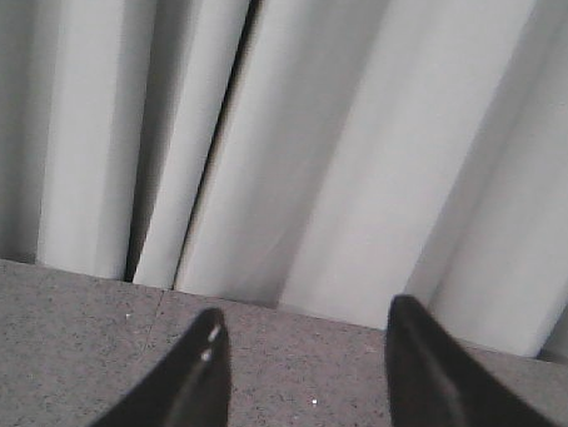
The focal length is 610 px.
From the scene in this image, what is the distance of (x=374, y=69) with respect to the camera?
0.554 meters

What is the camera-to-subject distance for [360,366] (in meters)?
0.626

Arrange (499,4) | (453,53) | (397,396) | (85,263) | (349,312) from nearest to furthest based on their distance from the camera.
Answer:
(397,396)
(499,4)
(453,53)
(85,263)
(349,312)

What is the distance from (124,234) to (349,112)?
0.842 ft

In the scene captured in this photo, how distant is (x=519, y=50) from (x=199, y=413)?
19.61 inches

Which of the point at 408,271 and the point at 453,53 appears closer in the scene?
the point at 453,53

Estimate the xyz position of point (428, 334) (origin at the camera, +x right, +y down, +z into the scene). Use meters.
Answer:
(0.022, 0.019, 0.095)

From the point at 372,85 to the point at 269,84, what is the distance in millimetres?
99

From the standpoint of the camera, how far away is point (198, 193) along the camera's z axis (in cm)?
60.9

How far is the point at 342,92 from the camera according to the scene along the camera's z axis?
22.38 inches

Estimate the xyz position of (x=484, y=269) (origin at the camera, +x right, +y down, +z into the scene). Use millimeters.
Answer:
(216, 60, 661)

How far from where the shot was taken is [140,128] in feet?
1.861

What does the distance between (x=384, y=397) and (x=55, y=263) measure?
36.2 centimetres

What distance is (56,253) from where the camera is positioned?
2.143 feet

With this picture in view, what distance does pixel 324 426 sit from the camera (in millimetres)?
556

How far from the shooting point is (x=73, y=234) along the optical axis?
62.9 cm

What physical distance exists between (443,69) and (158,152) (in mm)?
274

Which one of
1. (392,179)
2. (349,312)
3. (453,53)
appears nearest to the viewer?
(453,53)

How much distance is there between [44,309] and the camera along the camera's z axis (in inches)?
23.41

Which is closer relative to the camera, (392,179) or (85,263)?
(392,179)

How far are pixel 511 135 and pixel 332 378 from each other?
291mm

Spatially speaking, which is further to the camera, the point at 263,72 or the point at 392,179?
the point at 392,179

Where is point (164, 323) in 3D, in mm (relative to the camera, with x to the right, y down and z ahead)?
(-116, 107, 614)
